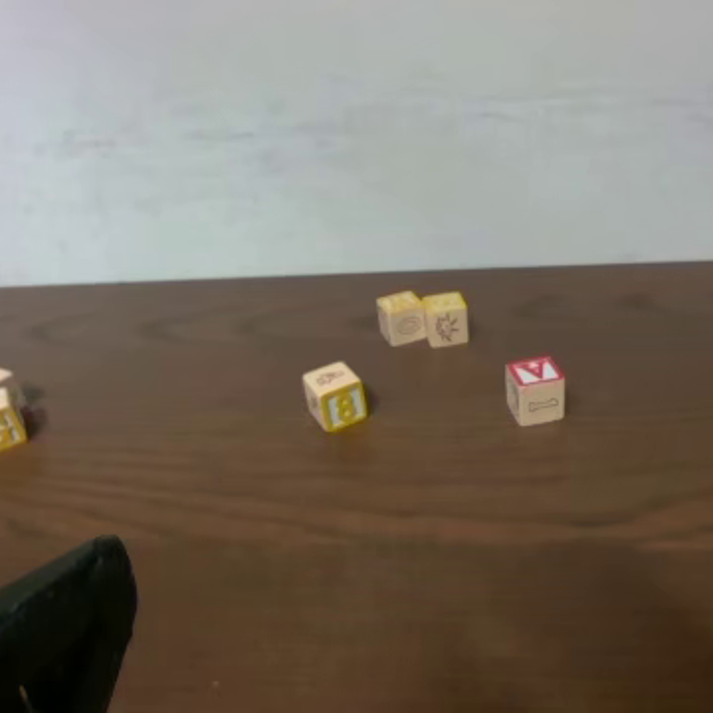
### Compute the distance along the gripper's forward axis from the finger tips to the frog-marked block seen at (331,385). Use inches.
around 11.0 inches

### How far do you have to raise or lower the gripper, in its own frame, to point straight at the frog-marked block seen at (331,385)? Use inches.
4.4 inches down

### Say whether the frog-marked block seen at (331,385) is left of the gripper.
yes

